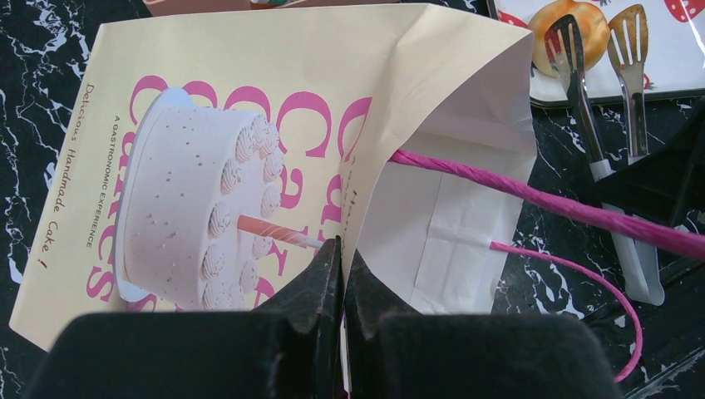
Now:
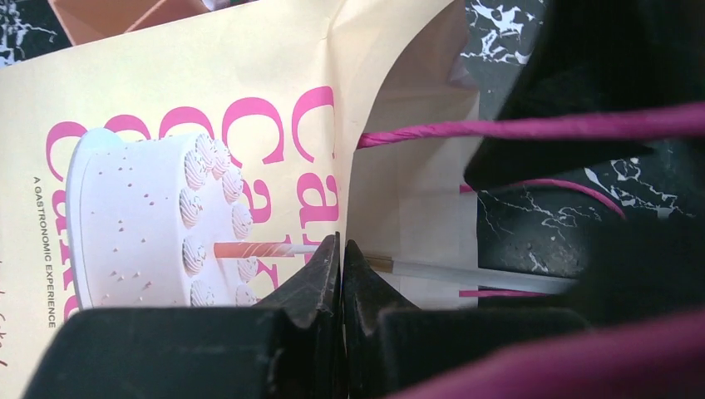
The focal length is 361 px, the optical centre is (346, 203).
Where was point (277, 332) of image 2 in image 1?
on the gripper
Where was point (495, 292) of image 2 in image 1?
hidden
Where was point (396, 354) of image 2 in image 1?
on the gripper
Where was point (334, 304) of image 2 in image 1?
on the gripper
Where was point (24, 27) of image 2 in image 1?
out of view
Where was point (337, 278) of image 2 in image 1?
on the gripper
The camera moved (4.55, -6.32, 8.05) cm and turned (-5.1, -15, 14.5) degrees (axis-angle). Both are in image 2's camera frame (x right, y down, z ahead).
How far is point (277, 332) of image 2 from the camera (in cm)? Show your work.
Match in image 1: it moves with the camera, so can't triangulate
Estimated depth ~ 3.5 cm
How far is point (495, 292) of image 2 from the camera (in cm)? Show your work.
Match in image 1: hidden, so can't triangulate
Estimated depth ~ 24.3 cm
